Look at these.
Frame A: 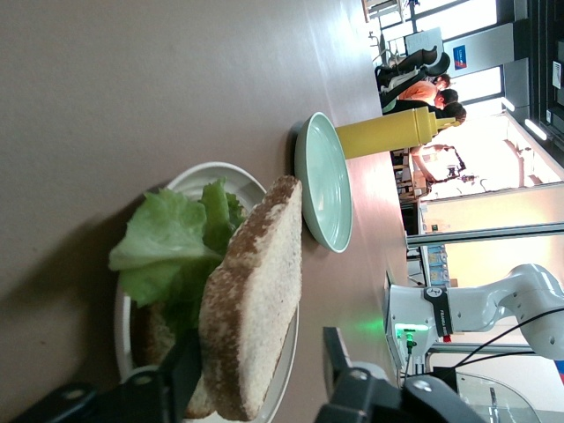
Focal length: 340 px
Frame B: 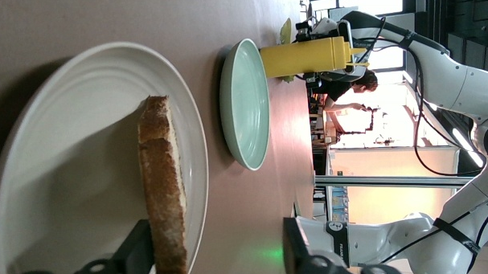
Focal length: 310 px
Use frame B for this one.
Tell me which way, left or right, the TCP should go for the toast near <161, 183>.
left

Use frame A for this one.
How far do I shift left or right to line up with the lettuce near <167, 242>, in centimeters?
left: 4.6 centimeters

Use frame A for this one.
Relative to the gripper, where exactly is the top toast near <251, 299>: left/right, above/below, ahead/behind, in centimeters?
left: 0.4 centimeters, up: 2.8 centimeters, back: 1.6 centimeters

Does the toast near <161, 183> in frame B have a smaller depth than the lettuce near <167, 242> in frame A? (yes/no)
yes

